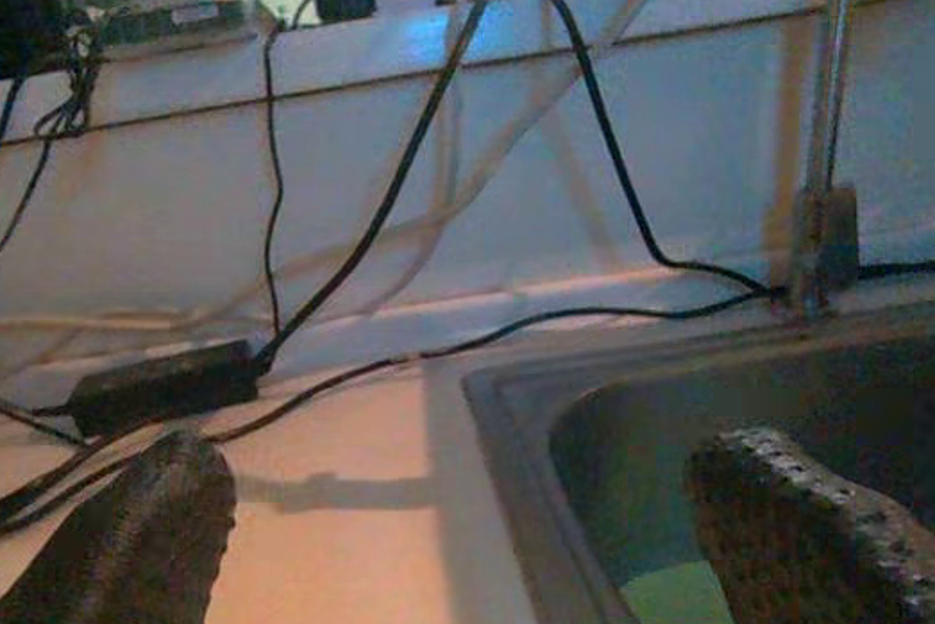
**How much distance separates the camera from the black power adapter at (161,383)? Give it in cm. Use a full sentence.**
Looking through the camera, the black power adapter at (161,383) is about 50.9 cm away.

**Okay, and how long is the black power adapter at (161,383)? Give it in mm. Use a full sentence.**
Along its longest axis, the black power adapter at (161,383) measures 145 mm.

